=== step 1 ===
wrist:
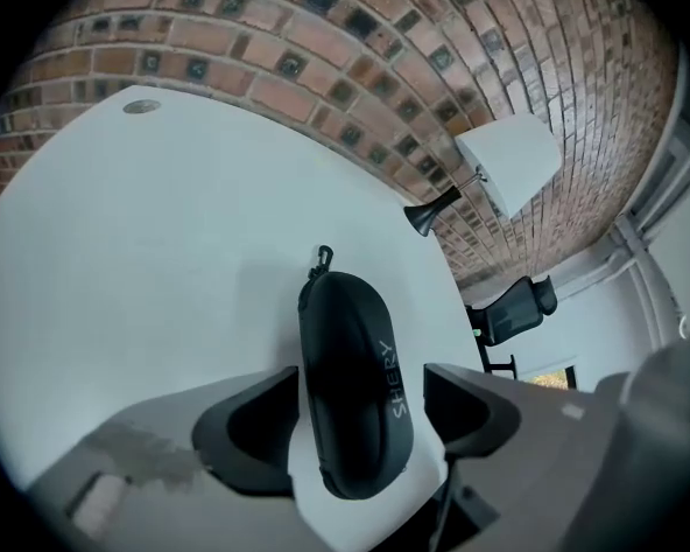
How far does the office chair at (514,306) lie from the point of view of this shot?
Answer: 91.8 cm
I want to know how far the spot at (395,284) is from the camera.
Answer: 24.4 cm
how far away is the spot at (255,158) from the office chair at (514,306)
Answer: 152.9 cm
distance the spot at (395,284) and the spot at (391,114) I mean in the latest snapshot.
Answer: 33.3 cm
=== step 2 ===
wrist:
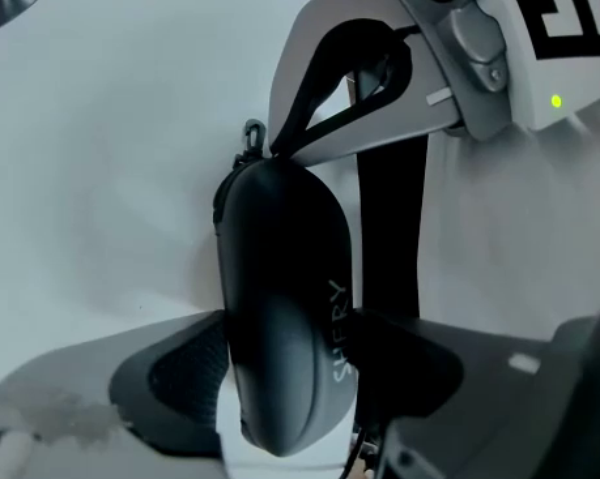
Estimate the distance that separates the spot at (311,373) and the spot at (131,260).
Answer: 12.1 cm
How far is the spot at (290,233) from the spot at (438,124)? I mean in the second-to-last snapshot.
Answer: 40.1 cm
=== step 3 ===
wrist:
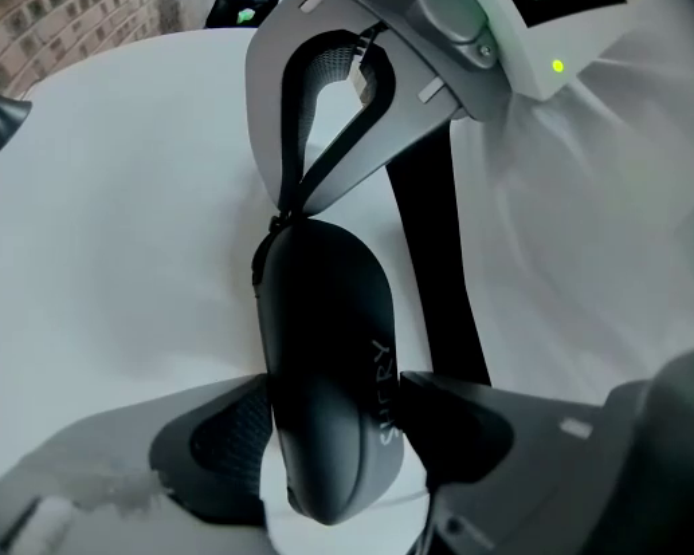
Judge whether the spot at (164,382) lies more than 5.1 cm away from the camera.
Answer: yes
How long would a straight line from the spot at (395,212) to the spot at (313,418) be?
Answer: 16.4 cm
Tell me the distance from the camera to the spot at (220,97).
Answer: 12.7 cm
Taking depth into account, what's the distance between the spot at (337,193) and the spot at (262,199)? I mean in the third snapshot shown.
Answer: 6.4 cm
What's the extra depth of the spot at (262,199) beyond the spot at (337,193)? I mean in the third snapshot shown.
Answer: 3.0 cm
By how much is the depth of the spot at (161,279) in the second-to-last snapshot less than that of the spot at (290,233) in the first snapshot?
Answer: 6.2 cm
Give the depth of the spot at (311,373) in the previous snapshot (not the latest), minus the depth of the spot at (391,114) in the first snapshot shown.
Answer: -19.1 cm
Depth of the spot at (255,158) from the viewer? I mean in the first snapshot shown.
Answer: 18.9 cm
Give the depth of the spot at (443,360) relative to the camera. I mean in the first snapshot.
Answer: 23.5 cm
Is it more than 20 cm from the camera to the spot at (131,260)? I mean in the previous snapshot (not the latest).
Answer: no
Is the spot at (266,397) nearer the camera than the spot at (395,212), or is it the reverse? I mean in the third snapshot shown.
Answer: the spot at (266,397)
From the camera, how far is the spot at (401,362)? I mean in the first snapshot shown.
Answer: 18.2 cm
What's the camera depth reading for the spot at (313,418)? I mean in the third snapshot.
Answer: 8.5 cm
